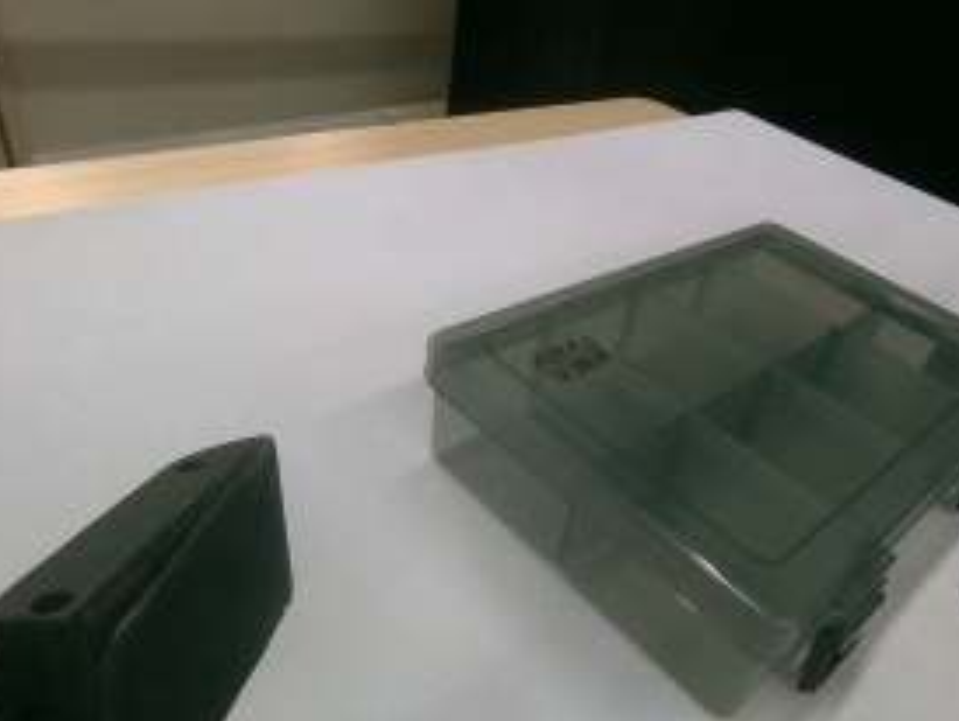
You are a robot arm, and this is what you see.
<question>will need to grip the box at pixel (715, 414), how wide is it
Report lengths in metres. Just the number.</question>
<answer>0.134</answer>
